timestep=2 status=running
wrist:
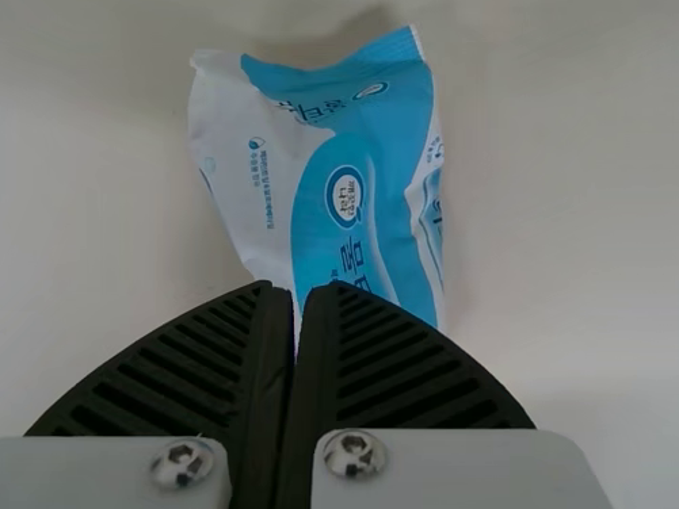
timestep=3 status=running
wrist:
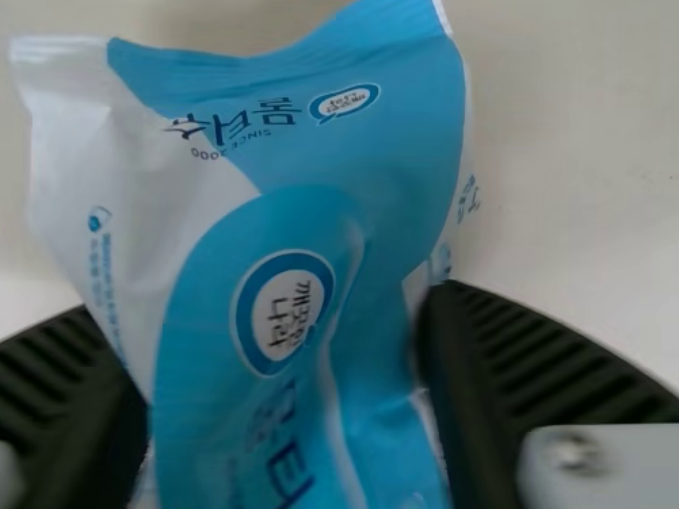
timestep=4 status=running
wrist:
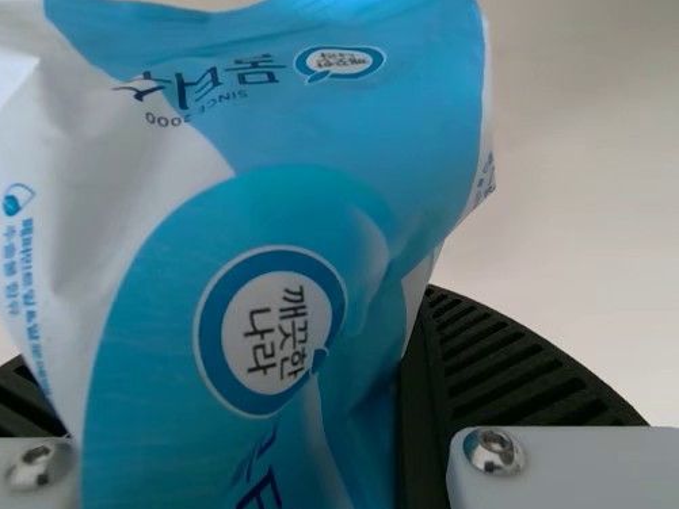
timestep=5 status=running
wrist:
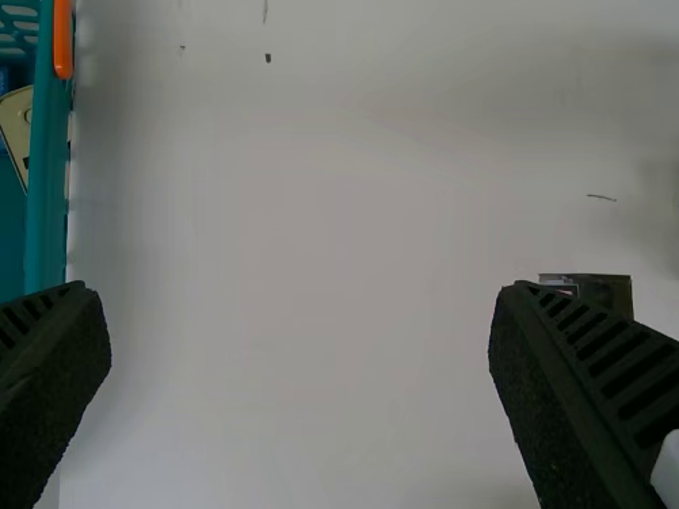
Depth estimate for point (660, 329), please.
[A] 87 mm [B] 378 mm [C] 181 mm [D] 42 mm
B
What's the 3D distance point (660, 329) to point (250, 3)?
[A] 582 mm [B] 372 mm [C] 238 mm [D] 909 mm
B
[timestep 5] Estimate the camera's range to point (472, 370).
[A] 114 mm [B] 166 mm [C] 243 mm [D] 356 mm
D
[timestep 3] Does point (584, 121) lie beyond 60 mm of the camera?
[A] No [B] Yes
B
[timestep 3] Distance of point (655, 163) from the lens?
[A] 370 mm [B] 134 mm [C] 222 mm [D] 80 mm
B
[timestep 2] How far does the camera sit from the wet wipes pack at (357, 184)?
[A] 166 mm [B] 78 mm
A
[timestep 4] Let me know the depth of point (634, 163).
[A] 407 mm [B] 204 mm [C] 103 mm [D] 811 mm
B
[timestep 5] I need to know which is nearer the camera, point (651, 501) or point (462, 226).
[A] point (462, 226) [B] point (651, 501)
B
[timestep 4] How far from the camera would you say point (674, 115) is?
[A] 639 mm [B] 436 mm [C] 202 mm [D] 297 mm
C
